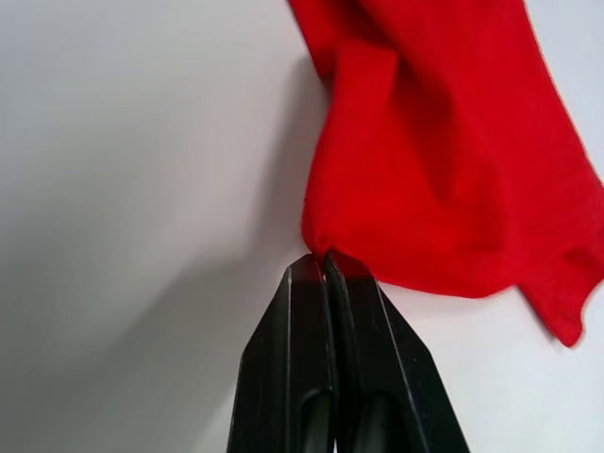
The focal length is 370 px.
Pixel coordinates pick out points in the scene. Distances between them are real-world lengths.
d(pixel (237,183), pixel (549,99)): 17.2 centimetres
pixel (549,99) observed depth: 18.7 centimetres
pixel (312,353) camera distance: 6.0 centimetres
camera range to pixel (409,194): 13.7 centimetres
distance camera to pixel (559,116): 18.8 centimetres
